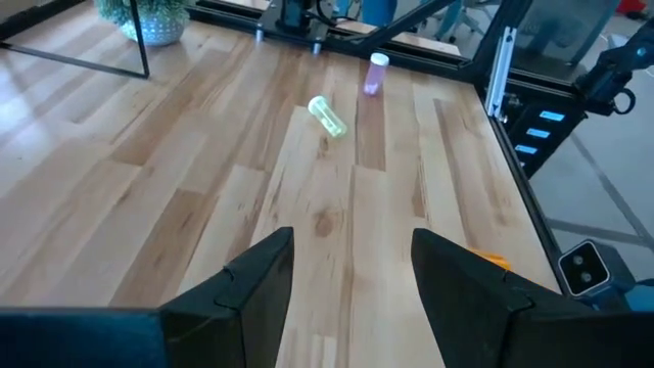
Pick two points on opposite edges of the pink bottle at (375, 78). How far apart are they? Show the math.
Actual size ~ 6.4 cm
Edge pixels: (371, 95), (381, 53)
Size in pixels = sqrt((381 - 371)**2 + (95 - 53)**2) = 43 px
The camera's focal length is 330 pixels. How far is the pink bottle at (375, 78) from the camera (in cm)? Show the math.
Depth = focal length * actual size / size in pixels = 330 * 6.4 / 43 = 49.1 cm
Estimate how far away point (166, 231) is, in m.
0.297
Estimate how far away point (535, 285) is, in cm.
6.8
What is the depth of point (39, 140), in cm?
34.1
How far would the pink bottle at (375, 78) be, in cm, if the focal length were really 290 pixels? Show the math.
Depth = focal length * actual size / size in pixels = 290 * 6.4 / 43 = 43.2 cm
